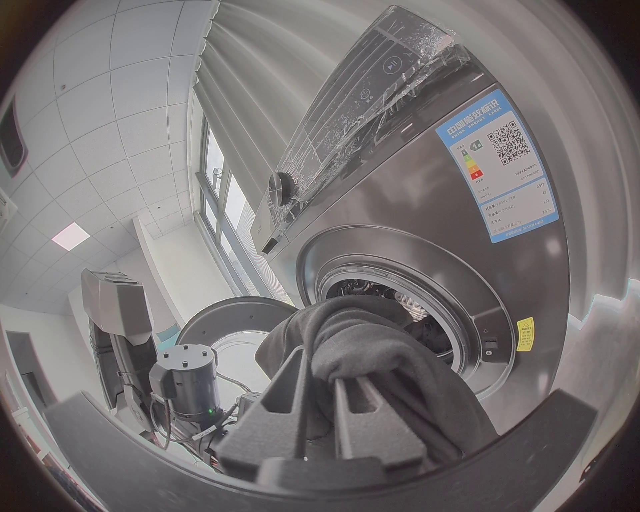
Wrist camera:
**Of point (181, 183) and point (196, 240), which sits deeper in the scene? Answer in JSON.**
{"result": "point (196, 240)"}

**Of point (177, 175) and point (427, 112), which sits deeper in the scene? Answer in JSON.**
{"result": "point (177, 175)"}

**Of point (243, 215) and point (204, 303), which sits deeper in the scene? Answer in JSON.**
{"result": "point (204, 303)"}

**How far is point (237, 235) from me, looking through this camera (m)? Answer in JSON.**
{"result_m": 2.60}

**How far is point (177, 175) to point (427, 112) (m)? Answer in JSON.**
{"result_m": 3.42}

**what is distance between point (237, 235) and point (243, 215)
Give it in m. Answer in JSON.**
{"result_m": 0.56}

